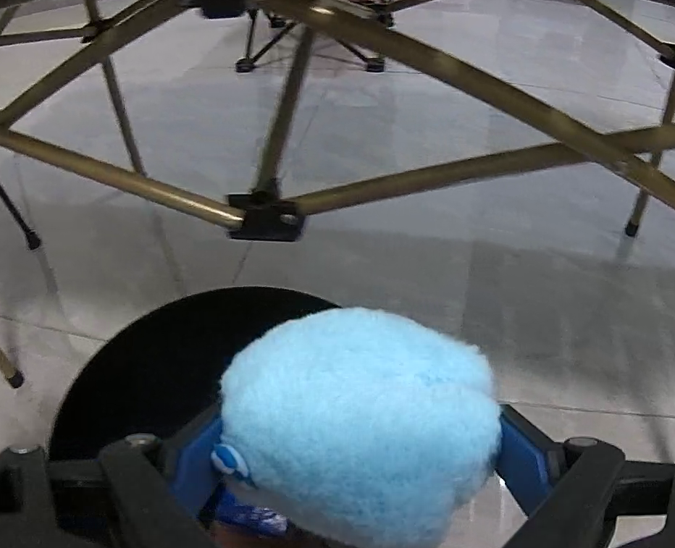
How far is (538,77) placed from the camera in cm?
112.3

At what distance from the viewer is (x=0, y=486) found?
2.88 inches

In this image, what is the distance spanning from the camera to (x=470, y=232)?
76.5 centimetres

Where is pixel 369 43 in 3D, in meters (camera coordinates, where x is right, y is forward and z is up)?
(0.014, 0.225, 0.103)

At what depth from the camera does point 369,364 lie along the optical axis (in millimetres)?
128

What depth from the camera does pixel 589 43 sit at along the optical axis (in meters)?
1.297

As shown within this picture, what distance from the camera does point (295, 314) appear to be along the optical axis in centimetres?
34.1

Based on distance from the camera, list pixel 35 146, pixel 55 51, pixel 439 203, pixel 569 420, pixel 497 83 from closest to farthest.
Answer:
pixel 497 83, pixel 35 146, pixel 569 420, pixel 439 203, pixel 55 51

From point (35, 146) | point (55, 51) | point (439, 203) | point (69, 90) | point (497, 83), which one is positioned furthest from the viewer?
point (55, 51)

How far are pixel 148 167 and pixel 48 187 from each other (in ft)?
0.699

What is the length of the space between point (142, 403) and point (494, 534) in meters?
0.351

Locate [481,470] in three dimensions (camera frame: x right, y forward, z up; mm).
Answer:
(33, 115, -45)

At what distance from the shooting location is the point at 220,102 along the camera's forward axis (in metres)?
1.093

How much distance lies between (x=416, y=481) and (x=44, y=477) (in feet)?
0.249

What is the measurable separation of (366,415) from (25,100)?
0.317m

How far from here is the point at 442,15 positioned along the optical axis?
1.425 metres

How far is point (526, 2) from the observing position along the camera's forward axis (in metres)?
1.537

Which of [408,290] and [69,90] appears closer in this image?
[408,290]

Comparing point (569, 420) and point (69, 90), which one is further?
point (69, 90)

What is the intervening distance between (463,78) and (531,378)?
1.480 feet

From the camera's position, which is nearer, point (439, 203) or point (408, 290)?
point (408, 290)

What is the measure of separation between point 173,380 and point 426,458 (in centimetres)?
29.3

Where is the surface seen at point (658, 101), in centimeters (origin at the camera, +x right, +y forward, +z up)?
(74.9, 105.8, 41.3)
